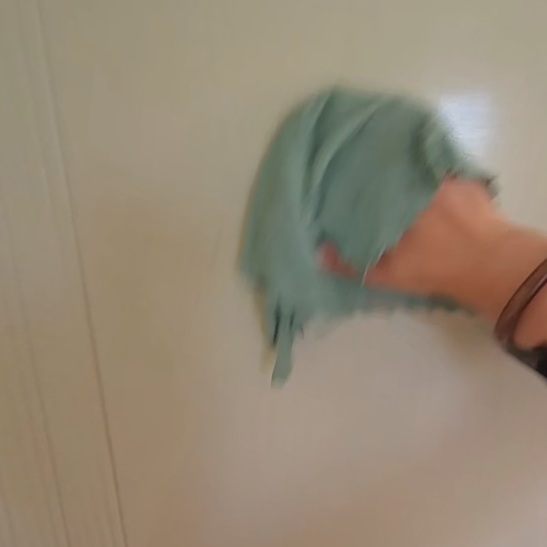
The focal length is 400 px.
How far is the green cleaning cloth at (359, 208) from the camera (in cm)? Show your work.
Edges: (288, 115), (286, 381)
True size ≈ 17.4 cm
Size in the image = √((288 − 286)² + (381 − 115)²) = 266 px
Distance from the camera = focal length × true size ÷ size in the image = 400 × 17.4 ÷ 266 = 26.2 cm
